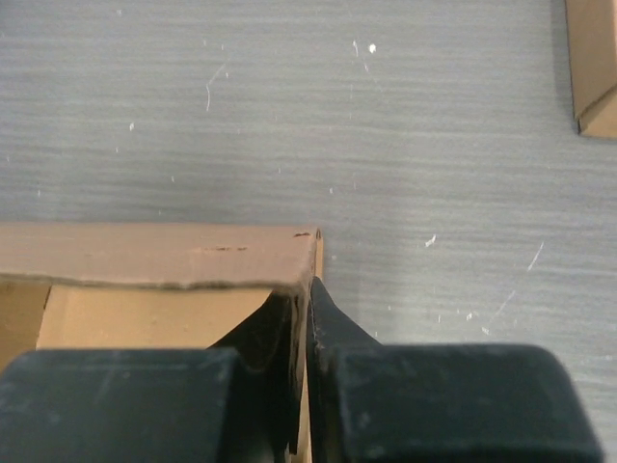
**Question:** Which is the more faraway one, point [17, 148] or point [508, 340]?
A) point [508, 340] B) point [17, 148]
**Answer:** B) point [17, 148]

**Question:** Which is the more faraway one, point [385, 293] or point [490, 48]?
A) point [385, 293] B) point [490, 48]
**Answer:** B) point [490, 48]

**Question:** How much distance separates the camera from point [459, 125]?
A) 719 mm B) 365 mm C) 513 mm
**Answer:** B) 365 mm

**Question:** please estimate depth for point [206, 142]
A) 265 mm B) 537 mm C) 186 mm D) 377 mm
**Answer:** D) 377 mm

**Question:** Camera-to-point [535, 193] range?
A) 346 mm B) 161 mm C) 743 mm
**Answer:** A) 346 mm

